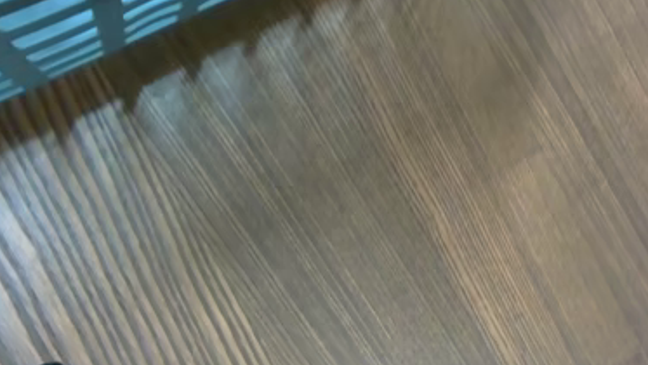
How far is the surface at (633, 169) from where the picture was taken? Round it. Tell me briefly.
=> The depth is 39cm.
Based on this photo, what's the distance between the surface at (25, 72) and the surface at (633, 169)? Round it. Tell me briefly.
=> ~38cm
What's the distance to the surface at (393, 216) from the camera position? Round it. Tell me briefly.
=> About 34cm from the camera.
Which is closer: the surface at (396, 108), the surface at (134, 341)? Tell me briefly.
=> The surface at (134, 341), I think.
